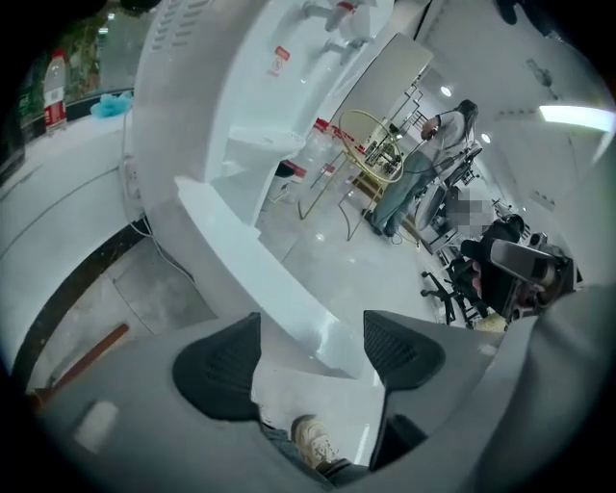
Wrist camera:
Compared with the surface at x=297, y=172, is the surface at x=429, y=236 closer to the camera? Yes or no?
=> no
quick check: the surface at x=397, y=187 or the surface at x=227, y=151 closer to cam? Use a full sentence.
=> In the depth comparison of the surface at x=397, y=187 and the surface at x=227, y=151, the closer one is the surface at x=227, y=151.
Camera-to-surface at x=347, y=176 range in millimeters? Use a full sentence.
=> The distance from the camera to the surface at x=347, y=176 is 1311 millimetres.
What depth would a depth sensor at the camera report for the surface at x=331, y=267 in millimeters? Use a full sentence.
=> In this image, the depth of the surface at x=331, y=267 is roughly 775 millimetres.
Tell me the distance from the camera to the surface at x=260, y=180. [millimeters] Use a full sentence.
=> From the lens, the surface at x=260, y=180 is about 416 millimetres away.
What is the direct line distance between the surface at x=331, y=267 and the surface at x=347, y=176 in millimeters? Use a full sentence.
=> The surface at x=347, y=176 lies at a distance from the surface at x=331, y=267 of about 979 millimetres.
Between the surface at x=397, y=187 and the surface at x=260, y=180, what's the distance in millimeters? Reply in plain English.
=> Straight-line distance, the surface at x=397, y=187 to the surface at x=260, y=180: 1196 millimetres.
